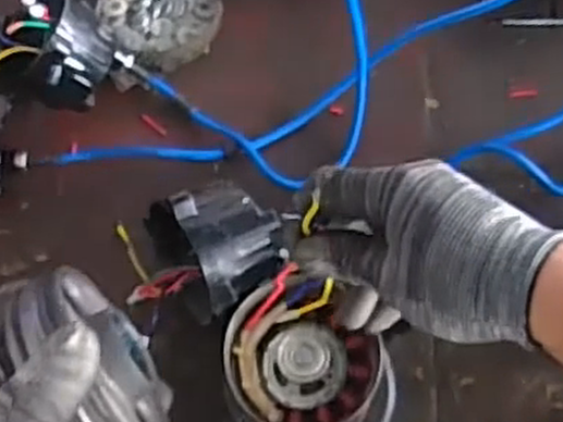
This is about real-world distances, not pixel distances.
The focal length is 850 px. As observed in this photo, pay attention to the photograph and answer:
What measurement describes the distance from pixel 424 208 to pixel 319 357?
0.146 m

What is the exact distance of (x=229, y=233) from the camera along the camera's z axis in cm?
58.5

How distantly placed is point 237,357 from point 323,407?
0.200 feet

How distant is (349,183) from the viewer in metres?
0.426

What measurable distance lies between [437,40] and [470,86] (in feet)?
0.175

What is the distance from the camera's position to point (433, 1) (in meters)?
0.771

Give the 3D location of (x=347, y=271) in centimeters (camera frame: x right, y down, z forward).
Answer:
(3.4, 3.1, 43.6)

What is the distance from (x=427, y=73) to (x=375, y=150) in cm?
9.2

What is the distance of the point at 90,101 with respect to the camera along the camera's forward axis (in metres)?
0.698

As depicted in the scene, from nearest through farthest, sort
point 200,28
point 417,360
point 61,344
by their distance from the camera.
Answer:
point 61,344, point 417,360, point 200,28

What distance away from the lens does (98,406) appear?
324 millimetres

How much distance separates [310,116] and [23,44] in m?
0.238

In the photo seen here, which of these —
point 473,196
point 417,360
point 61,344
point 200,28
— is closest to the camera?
point 61,344

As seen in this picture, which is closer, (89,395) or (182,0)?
(89,395)

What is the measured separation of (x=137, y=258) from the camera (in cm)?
66.2

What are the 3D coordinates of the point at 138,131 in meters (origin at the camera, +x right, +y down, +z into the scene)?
(-0.120, -0.068, 0.715)

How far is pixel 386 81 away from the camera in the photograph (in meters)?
0.735

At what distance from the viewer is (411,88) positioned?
73.0 centimetres

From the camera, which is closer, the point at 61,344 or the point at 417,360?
the point at 61,344

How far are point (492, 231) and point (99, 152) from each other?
0.411 meters

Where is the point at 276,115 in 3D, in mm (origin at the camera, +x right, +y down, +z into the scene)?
(-4, -84, 734)

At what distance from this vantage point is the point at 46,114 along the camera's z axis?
71.8 centimetres
